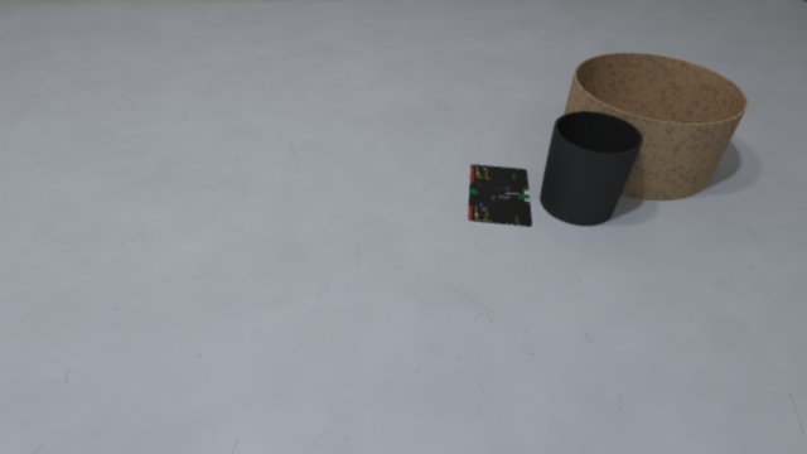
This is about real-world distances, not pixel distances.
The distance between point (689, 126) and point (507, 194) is 6 inches.
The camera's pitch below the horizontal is 41°.
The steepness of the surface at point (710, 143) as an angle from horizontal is 90°.
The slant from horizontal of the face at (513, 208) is 0°.
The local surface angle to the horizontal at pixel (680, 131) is 90°.
